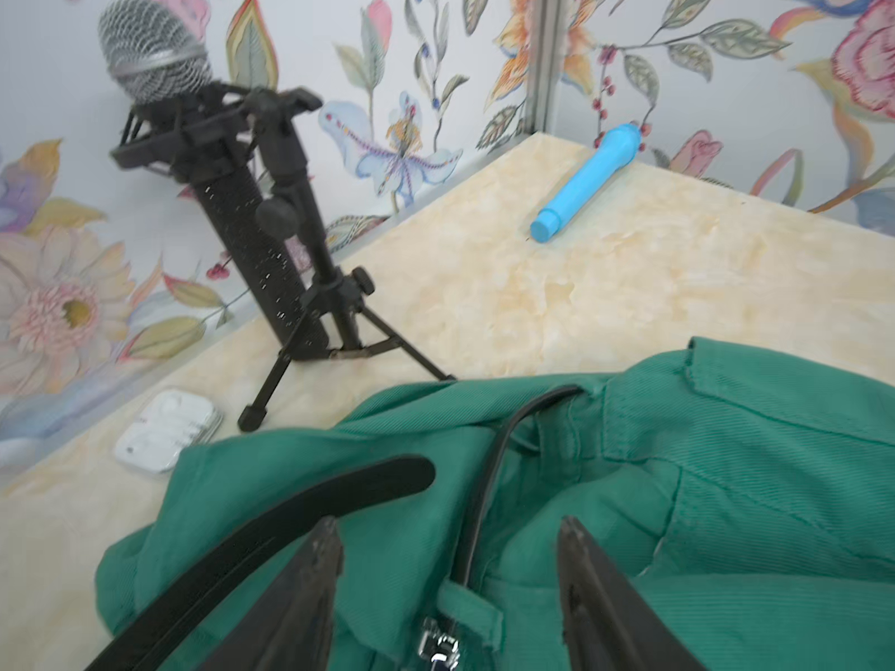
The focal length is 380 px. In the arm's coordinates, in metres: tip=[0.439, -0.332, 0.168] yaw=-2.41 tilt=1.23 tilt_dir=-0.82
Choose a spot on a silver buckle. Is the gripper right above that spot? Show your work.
Silver buckle: at (440, 644)
Spot straight below the gripper: (464, 611)
Offset right in the picture ≈ -0.012 m
Offset up in the picture ≈ -0.010 m
Picture right, in the arm's axes = (cos(yaw), sin(yaw)) = (cos(-2.41), sin(-2.41)) = (-0.744, -0.668)
Picture up, in the arm's axes = (-sin(yaw), cos(yaw)) = (0.668, -0.744)
Move = offset right × picture right + offset up × picture up = -0.012 × (-0.744, -0.668) + (-0.010) × (0.668, -0.744) = (0.002, 0.015) m
New position = tip + move = (0.439, -0.332) + (0.002, 0.015) = (0.441, -0.317) m
Distance to move = √(0.002² + 0.015²) = 0.015 m
Lined up (within 0.02 m)? 0.015 < 0.02, so yes
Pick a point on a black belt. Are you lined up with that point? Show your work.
Black belt: at (278, 524)
Spot straight below the gripper: (464, 611)
Offset right in the picture ≈ -0.098 m
Offset up in the picture ≈ 0.038 m
Picture right, in the arm's axes = (cos(yaw), sin(yaw)) = (cos(-2.41), sin(-2.41)) = (-0.744, -0.668)
Picture up, in the arm's axes = (-sin(yaw), cos(yaw)) = (0.668, -0.744)
Move = offset right × picture right + offset up × picture up = -0.098 × (-0.744, -0.668) + 0.038 × (0.668, -0.744) = (0.098, 0.037) m
New position = tip + move = (0.439, -0.332) + (0.098, 0.037) = (0.537, -0.295) m
Distance to move = √(0.098² + 0.037²) = 0.105 m
Lined up (within 0.02 m)? 0.105 ≥ 0.02, so no
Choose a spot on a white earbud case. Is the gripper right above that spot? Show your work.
White earbud case: at (169, 429)
Spot straight below the gripper: (464, 611)
Offset right in the picture ≈ -0.219 m
Offset up in the picture ≈ 0.114 m
Picture right, in the arm's axes = (cos(yaw), sin(yaw)) = (cos(-2.41), sin(-2.41)) = (-0.744, -0.668)
Picture up, in the arm's axes = (-sin(yaw), cos(yaw)) = (0.668, -0.744)
Move = offset right × picture right + offset up × picture up = -0.219 × (-0.744, -0.668) + 0.114 × (0.668, -0.744) = (0.239, 0.061) m
New position = tip + move = (0.439, -0.332) + (0.239, 0.061) = (0.678, -0.271) m
Distance to move = √(0.239² + 0.061²) = 0.247 m
Lined up (within 0.02 m)? 0.247 ≥ 0.02, so no
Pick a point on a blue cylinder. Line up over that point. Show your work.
Blue cylinder: at (588, 180)
Spot straight below the gripper: (464, 611)
Offset right in the picture ≈ 0.160 m
Offset up in the picture ≈ 0.399 m
Picture right, in the arm's axes = (cos(yaw), sin(yaw)) = (cos(-2.41), sin(-2.41)) = (-0.744, -0.668)
Picture up, in the arm's axes = (-sin(yaw), cos(yaw)) = (0.668, -0.744)
Move = offset right × picture right + offset up × picture up = 0.160 × (-0.744, -0.668) + 0.399 × (0.668, -0.744) = (0.147, -0.404) m
New position = tip + move = (0.439, -0.332) + (0.147, -0.404) = (0.586, -0.736) m
Distance to move = √(0.147² + (-0.404)²) = 0.430 m
Lined up before moving (within 0.02 m)? 0.430 ≥ 0.02, so no
